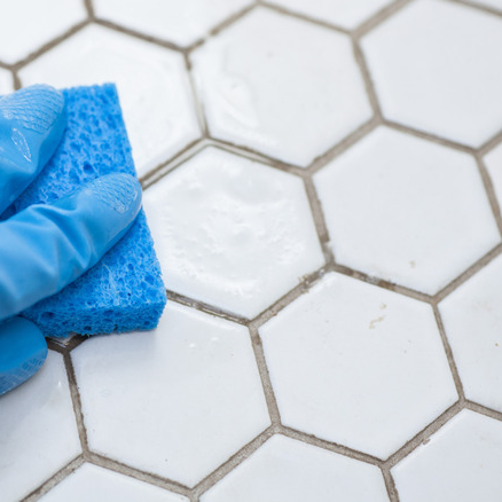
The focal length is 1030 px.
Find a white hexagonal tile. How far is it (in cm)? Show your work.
Location: (172, 393)
Edge pixels: (83, 398), (261, 389)
Size in pixels = sqrt((261 - 83)^2 + (398 - 389)^2) = 178 px
Physical size: about 5.2 cm
Distance from the camera = focal length * physical size / size in pixels = 1030 * 5.2 / 178 = 30.1 cm
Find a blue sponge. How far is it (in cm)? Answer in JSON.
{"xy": [67, 170], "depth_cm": 29.7}
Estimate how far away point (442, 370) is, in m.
0.311
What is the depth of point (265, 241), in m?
0.317
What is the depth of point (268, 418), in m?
0.303
